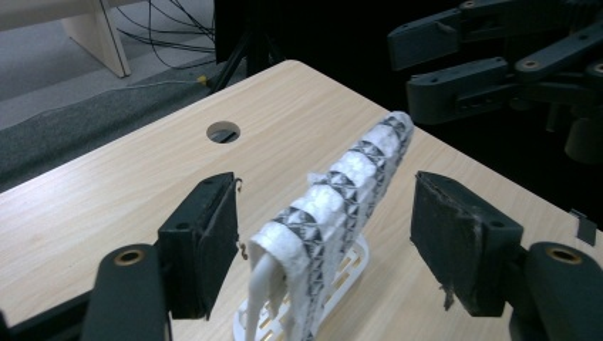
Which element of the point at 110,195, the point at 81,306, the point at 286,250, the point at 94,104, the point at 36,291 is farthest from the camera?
the point at 94,104

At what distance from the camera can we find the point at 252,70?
4.947ft

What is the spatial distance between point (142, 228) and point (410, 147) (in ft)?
1.285

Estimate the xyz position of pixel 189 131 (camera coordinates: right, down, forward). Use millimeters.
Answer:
(-164, -58, 452)

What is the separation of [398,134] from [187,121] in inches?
14.14

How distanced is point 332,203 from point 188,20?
7.173ft

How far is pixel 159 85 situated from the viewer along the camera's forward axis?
4.979 feet

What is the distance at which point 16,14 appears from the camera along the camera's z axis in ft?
3.632

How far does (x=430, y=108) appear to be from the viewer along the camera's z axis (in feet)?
0.479

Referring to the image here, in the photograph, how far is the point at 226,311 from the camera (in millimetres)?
296

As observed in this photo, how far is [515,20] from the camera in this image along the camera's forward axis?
0.552 ft

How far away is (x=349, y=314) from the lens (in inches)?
12.17

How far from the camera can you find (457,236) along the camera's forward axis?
0.077 metres

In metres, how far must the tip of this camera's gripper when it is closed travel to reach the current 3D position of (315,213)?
0.036

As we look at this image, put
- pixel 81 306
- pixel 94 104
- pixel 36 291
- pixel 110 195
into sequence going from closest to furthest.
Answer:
pixel 81 306 → pixel 36 291 → pixel 110 195 → pixel 94 104

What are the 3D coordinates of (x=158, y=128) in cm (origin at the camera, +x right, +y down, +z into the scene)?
(-20.9, -6.2, 44.8)

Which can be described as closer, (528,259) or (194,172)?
(528,259)

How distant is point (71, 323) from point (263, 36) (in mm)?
1477

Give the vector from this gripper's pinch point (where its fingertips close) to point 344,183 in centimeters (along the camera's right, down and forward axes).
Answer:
(1.3, 0.0, 4.9)

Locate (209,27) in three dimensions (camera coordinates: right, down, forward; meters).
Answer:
(-0.570, -0.889, 1.907)

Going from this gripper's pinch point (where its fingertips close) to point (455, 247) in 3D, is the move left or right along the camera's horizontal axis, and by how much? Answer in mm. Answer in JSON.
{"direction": "right", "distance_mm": 30}

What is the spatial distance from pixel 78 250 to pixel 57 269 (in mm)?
23

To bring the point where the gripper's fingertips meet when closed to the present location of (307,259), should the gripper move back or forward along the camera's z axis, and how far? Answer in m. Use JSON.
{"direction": "forward", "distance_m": 0.028}

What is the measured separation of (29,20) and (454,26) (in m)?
1.540

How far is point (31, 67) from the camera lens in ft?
4.861

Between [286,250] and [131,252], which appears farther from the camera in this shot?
[286,250]
